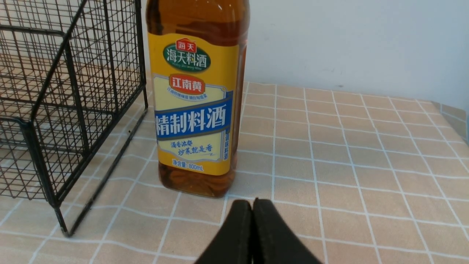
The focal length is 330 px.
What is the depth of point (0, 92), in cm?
48.7
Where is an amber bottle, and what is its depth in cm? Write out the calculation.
Location: (195, 109)
Edge pixels: (153, 98), (241, 98)
Span in pixels = 241 − 153 = 88 px
Physical span ≈ 8.1 cm
Distance = focal length × physical span / span in pixels = 330 × 8.1 / 88 = 30.4 cm
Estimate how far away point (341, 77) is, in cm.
59.4
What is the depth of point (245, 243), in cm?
8.5
